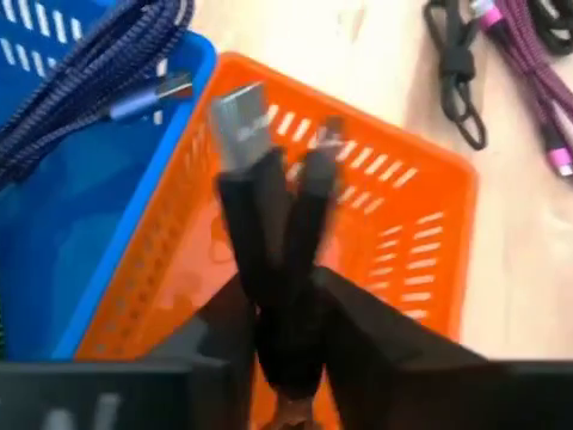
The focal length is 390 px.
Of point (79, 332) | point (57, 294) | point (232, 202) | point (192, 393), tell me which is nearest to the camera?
point (192, 393)

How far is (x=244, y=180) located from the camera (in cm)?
6.2

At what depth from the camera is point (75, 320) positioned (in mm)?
99

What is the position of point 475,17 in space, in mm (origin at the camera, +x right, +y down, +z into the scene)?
(134, -141, 287)

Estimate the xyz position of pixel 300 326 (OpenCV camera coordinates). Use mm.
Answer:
(3, 23, 81)

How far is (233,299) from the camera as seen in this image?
81mm

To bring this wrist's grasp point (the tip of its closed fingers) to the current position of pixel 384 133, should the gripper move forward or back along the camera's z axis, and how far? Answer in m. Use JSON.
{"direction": "forward", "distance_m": 0.048}

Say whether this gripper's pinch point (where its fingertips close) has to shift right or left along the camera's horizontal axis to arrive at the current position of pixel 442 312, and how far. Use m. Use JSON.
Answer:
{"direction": "right", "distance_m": 0.055}

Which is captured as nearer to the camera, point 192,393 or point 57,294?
point 192,393

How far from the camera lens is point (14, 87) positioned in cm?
16.1

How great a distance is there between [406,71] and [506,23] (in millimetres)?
86

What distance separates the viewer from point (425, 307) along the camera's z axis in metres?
0.150

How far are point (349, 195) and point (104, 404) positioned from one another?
16.3cm

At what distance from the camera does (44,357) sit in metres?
0.136

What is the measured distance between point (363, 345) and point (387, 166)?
0.364 feet

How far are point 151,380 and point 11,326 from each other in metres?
0.139

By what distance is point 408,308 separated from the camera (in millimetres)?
158

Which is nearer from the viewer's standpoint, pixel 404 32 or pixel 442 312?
pixel 442 312

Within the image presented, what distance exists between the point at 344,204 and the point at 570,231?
0.154 metres

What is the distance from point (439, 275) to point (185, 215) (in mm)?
105

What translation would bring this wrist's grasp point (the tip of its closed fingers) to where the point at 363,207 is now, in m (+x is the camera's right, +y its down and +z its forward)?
(0.036, -0.024, 0.082)

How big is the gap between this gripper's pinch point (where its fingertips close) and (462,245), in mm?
77

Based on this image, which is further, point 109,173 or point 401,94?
point 401,94

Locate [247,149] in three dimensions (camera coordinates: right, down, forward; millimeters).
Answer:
(-7, -11, 65)

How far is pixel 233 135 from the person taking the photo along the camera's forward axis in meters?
0.064

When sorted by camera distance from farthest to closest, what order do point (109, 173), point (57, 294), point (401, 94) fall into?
point (401, 94)
point (109, 173)
point (57, 294)

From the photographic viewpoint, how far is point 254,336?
0.083 meters
